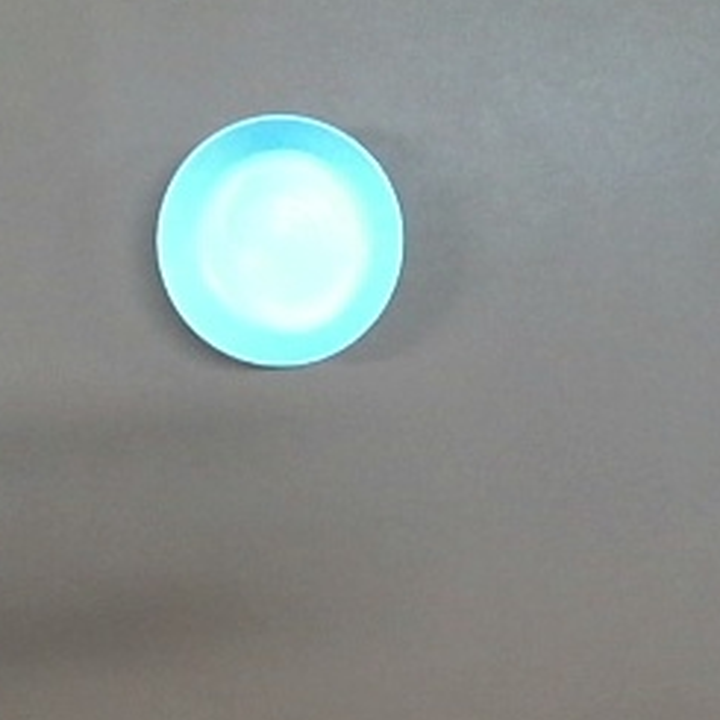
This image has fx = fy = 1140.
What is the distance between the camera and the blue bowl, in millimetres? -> Approx. 588 mm.
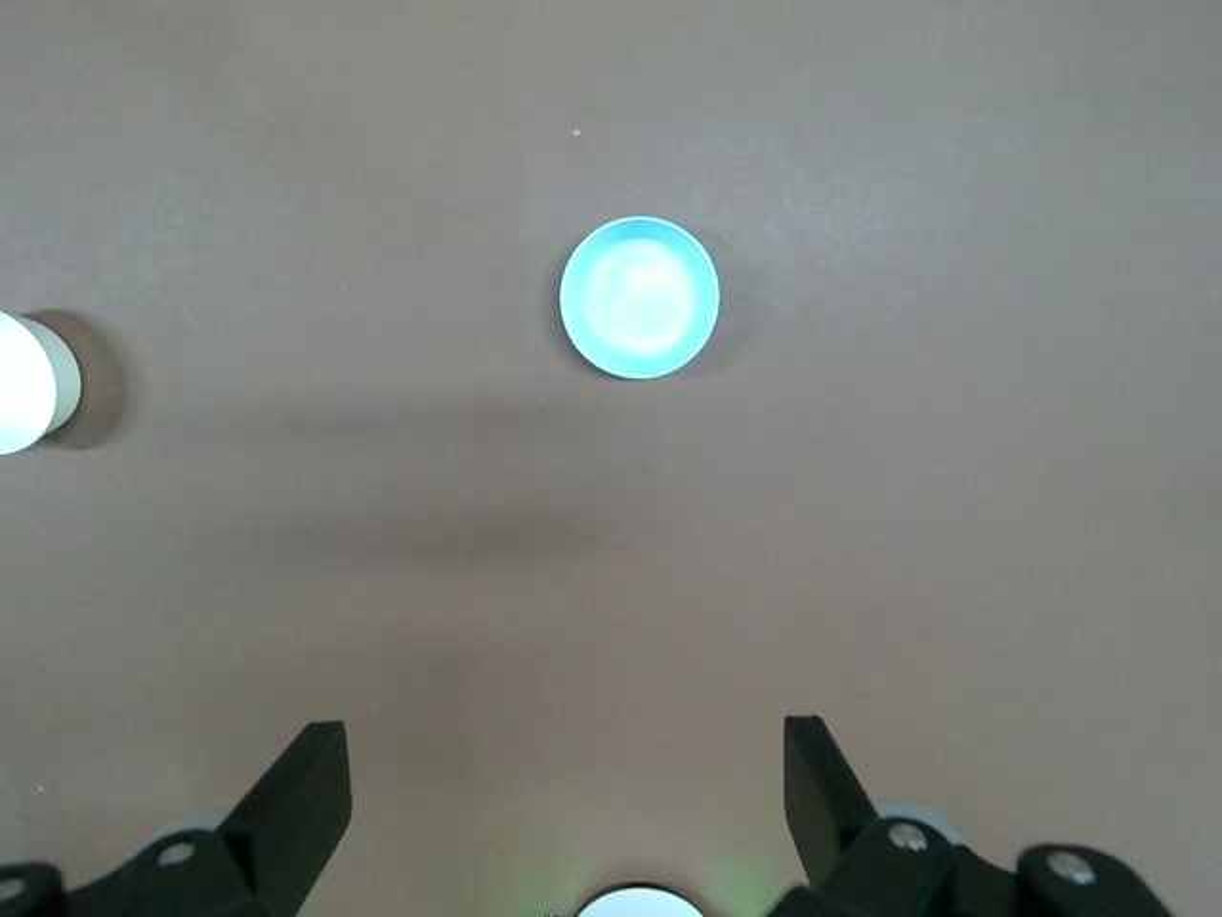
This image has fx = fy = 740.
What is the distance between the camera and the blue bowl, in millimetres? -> Approx. 592 mm.
